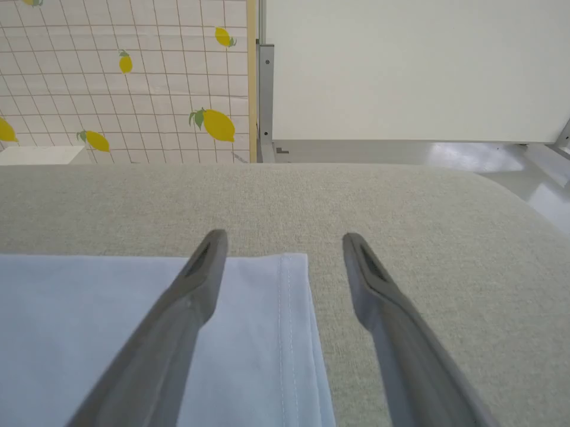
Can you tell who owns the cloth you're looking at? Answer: No, the photo can't show that
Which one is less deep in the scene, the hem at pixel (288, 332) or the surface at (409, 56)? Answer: The hem at pixel (288, 332) is closest.
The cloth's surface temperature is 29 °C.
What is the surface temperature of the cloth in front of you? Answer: 29 °C
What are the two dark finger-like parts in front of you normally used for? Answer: Gripping objects
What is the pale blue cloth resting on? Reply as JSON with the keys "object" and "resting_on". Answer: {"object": "pale blue cloth", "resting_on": "grey-beige surface"}
